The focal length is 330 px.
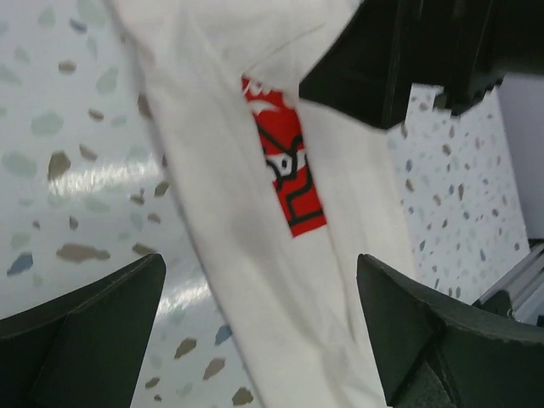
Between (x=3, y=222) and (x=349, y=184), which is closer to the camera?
(x=3, y=222)

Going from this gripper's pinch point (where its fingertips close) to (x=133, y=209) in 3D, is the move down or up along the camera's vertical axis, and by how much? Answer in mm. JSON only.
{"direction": "up", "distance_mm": 22}

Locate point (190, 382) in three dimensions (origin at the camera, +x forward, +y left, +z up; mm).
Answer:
(251, 66, -134)

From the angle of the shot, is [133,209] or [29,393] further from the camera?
[133,209]

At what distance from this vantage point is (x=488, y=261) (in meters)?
0.515

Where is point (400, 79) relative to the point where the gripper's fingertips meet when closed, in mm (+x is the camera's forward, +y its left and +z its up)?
(13, -69, 87)

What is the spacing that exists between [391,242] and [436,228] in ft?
0.319

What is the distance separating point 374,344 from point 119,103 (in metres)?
0.228

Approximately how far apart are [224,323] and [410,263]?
0.815 ft

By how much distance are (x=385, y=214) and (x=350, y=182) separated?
66 millimetres

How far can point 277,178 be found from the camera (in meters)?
0.308

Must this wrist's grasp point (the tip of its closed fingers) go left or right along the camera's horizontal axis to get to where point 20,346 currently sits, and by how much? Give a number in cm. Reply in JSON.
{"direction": "left", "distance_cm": 4.2}

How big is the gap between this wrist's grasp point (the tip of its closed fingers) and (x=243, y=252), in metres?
0.138

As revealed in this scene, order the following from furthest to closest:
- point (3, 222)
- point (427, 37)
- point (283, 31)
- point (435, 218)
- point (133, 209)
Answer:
1. point (435, 218)
2. point (283, 31)
3. point (133, 209)
4. point (3, 222)
5. point (427, 37)

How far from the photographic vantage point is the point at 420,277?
41.7 centimetres

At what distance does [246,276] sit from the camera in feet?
0.930

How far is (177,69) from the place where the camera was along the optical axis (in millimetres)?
264

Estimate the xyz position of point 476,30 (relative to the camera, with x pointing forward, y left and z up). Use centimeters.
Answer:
(15.2, -9.2, 8.2)

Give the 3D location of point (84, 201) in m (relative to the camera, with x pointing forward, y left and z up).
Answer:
(0.222, 0.130, 0.004)

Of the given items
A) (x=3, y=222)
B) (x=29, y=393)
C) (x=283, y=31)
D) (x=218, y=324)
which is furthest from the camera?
(x=283, y=31)

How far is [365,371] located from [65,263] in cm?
30.1

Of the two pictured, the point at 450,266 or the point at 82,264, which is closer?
the point at 82,264

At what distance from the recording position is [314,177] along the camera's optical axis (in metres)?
0.334

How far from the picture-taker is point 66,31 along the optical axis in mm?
224

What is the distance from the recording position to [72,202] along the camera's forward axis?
0.218m

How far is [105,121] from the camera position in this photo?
233mm

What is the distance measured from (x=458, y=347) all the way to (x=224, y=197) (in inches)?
8.99
